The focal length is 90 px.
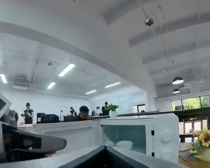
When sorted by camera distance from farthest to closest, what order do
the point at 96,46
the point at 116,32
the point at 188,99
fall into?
the point at 188,99, the point at 116,32, the point at 96,46

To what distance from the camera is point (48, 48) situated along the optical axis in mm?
2970

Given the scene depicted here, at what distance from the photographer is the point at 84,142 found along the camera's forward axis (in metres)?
0.416

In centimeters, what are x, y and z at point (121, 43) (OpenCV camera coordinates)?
(57.1, -143.4, 301.8)

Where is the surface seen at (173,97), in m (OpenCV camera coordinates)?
(4.458, 0.719, 4.827)

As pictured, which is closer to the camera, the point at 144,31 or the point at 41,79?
the point at 144,31

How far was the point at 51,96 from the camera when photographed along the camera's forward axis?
17.939 feet

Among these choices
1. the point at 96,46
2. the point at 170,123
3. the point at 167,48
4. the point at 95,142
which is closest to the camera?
the point at 170,123

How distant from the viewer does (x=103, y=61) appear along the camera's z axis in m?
2.006

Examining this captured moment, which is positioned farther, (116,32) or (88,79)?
(88,79)

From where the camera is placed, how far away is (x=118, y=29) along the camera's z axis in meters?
2.876

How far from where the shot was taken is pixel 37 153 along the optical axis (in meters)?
0.083

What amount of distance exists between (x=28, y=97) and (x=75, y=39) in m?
5.418

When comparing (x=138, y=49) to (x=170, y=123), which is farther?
(x=138, y=49)

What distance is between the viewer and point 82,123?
0.437 meters

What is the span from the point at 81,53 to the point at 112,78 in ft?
12.687

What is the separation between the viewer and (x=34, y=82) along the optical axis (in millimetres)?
4991

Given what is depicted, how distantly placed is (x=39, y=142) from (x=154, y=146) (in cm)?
41.6

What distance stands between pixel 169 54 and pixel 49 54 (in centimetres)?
526.6

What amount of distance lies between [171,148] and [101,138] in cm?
40.2

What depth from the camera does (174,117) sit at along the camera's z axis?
0.255 metres

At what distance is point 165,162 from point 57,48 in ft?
5.932

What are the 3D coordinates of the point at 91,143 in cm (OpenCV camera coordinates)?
(-8.7, 34.6, 43.7)
